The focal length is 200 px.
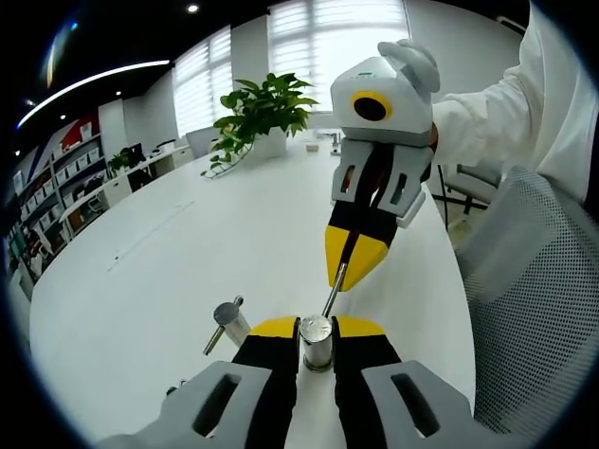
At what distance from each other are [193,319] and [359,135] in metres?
0.25

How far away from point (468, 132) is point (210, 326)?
1.141 ft

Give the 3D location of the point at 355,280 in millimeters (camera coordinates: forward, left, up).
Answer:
(140, -41, -41)

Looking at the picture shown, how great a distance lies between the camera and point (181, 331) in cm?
17.1

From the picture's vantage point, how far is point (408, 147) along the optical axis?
136mm

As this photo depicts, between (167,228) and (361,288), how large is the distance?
39.7cm

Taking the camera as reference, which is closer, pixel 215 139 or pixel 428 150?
pixel 428 150

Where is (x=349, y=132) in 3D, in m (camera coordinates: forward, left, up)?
(0.153, -0.041, 0.078)

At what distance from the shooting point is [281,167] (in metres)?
0.66

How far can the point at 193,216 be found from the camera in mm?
406

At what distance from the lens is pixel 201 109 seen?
2.80 metres

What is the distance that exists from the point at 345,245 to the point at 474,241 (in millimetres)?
216

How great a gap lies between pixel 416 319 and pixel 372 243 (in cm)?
10.7

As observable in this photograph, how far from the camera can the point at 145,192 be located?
0.68m

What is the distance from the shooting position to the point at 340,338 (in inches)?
3.19

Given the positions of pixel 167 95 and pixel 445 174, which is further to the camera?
pixel 167 95

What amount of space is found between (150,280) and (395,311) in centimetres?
33.5

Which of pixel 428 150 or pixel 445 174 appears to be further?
pixel 445 174

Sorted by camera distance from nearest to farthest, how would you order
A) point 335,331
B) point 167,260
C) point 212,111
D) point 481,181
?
point 335,331 < point 167,260 < point 481,181 < point 212,111

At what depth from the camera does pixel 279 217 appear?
1.180 ft

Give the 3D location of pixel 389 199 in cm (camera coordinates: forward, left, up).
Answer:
(13.8, -6.6, 1.9)

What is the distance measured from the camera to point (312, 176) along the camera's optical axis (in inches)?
21.21

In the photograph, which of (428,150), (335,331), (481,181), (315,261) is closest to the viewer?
(335,331)
